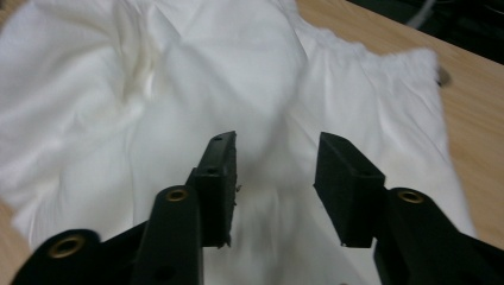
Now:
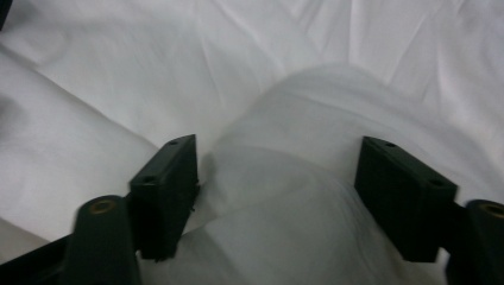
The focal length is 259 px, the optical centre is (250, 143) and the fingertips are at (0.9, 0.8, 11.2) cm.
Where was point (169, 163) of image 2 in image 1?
[223, 156]
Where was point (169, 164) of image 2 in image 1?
[224, 157]
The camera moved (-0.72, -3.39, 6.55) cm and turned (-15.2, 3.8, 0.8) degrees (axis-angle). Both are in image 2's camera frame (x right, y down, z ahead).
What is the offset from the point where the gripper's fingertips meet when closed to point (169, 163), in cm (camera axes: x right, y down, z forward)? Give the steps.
Match in image 1: (223, 156)
Lens distortion: small
With the camera's turn undone = (223, 156) rotated by (15.2, -3.8, -0.8) degrees = (204, 87)
Shift in y = 87 - 163 = -76 px
Pixels from centre = 87 - 143 = -56 px
Depth = (focal length * move down - pixels from centre * move ahead) / shift = (259 * (-3.39) - (-56) * 6.55) / (-76) = (-878.01 - (-366.8)) / (-76) = -511.21 / (-76) = 6.7 cm
Right of the camera = (x - centre x) * depth / focal length = (169 - 250) * 6.7 / 259 = -2.1 cm
Down from the camera = (y - centre y) * depth / focal length = (163 - 143) * 6.7 / 259 = 0.5 cm
Offset = (right, down, depth) - fingertips = (-2.1, 0.5, 6.7) - (0.9, 0.8, 11.2) = (-3.0, -0.3, -4.5) cm
Is that point where the fingertips would close? maybe
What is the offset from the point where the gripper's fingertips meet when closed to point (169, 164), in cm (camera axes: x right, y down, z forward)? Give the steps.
Match in image 1: (224, 157)
Lens distortion: small
With the camera's turn undone = (224, 157) rotated by (15.2, -3.8, -0.8) degrees = (205, 88)
Shift in y = 88 - 164 = -76 px
Pixels from centre = 88 - 143 = -55 px
Depth = (focal length * move down - pixels from centre * move ahead) / shift = (259 * (-3.39) - (-55) * 6.55) / (-76) = (-878.01 - (-360.25)) / (-76) = -517.76 / (-76) = 6.8 cm
Right of the camera = (x - centre x) * depth / focal length = (169 - 250) * 6.8 / 259 = -2.1 cm
Down from the camera = (y - centre y) * depth / focal length = (164 - 143) * 6.8 / 259 = 0.6 cm
Offset = (right, down, depth) - fingertips = (-2.1, 0.6, 6.8) - (0.9, 0.8, 11.2) = (-3.0, -0.2, -4.4) cm
Is that point where the fingertips would close? maybe
